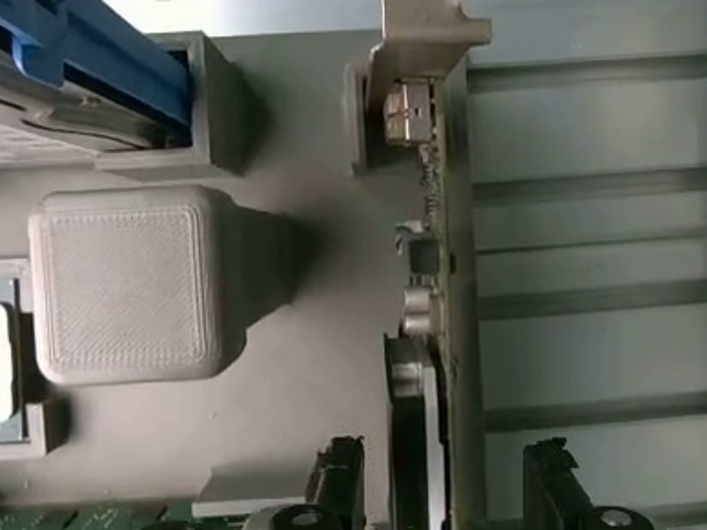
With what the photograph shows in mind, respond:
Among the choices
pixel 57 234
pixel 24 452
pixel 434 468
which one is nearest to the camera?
pixel 57 234

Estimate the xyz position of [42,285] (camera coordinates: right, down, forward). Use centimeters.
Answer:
(-4.5, 0.3, 10.7)

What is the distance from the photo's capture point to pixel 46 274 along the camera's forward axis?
107 mm

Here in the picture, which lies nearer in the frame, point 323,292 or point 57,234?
point 57,234

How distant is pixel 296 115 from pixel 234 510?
0.130 meters

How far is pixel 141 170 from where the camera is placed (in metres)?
0.218

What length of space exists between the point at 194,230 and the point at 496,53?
0.559ft

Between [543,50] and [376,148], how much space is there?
7.3 cm

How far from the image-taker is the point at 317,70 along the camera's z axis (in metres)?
0.243

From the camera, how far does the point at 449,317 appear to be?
16.8 cm

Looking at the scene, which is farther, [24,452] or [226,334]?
[24,452]

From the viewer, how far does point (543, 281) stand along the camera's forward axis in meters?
0.246

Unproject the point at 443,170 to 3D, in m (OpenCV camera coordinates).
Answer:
(0.021, -0.022, 0.163)

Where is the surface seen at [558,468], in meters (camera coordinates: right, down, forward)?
(0.038, 0.038, 0.133)

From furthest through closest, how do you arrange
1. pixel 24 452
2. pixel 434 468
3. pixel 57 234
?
pixel 24 452 → pixel 434 468 → pixel 57 234

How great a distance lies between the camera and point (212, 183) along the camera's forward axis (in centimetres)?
24.6

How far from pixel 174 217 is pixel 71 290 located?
0.72 inches

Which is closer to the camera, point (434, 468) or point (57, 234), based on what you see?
point (57, 234)

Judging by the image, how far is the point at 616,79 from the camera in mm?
241

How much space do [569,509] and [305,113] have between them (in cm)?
16.6

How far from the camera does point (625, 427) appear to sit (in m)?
0.246

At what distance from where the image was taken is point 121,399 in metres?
0.253

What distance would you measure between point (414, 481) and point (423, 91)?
0.091 m
